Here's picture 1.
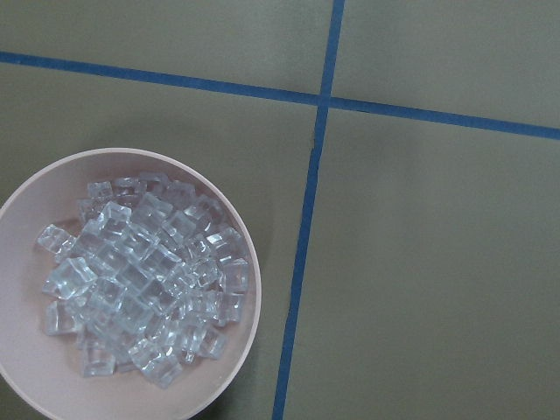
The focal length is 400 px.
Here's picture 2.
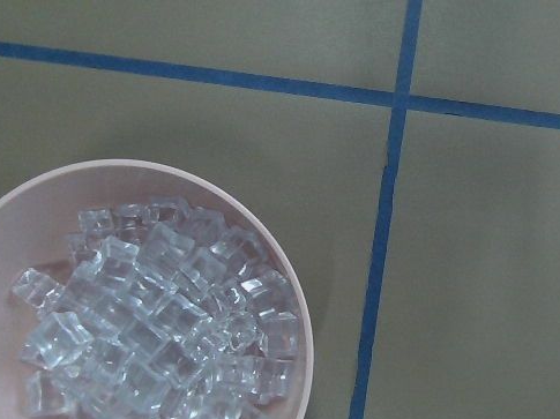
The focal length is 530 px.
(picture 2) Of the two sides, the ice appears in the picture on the left.
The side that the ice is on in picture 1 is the left.
